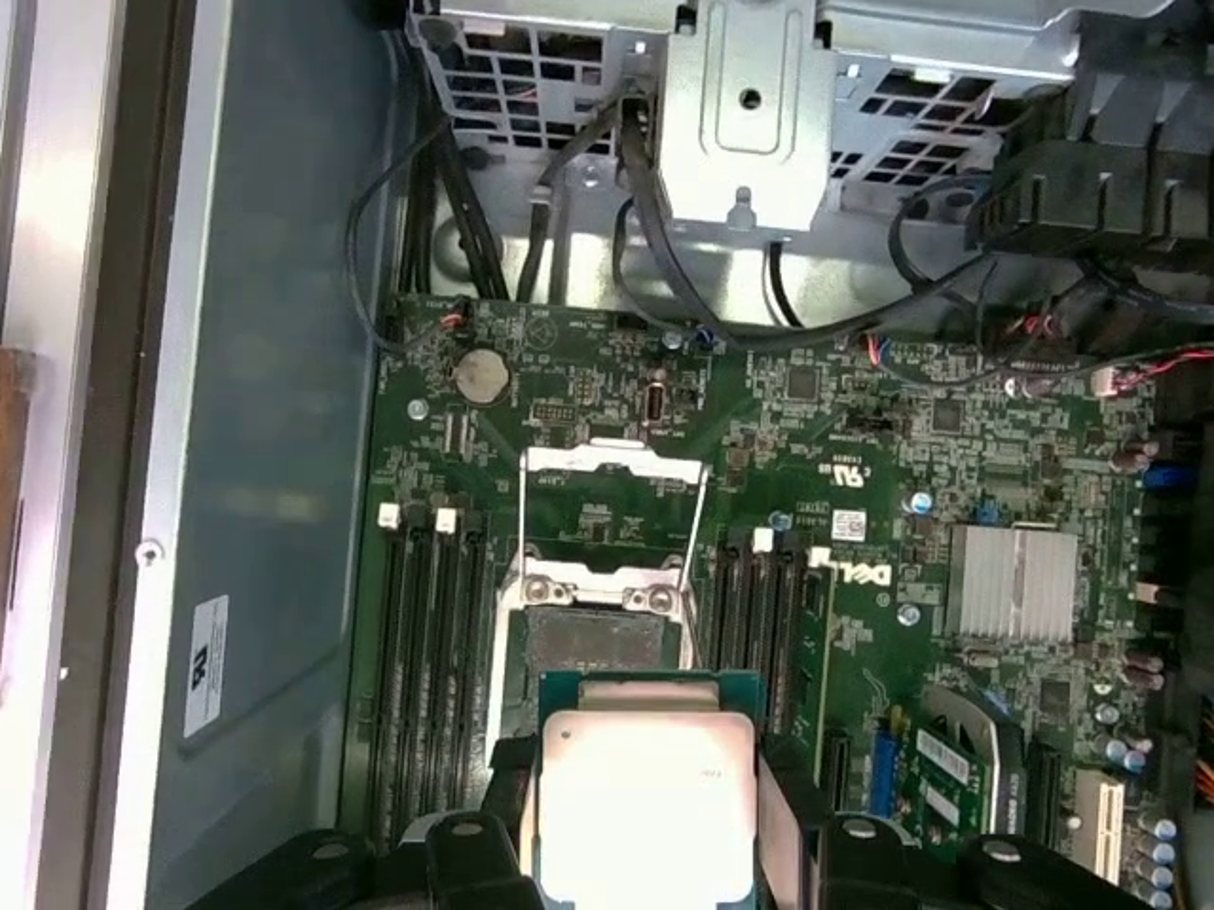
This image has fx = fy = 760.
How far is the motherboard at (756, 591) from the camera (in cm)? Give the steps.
Actual span ≈ 30.1 cm
Opposite edges: (360, 570), (1134, 611)
Apparent span = √((1134 − 360)² + (611 − 570)²) = 775 px
Depth = focal length × actual span / apparent span = 760 × 30.1 / 775 = 29.5 cm
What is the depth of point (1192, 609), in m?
0.27
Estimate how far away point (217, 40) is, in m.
0.14
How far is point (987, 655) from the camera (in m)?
0.29
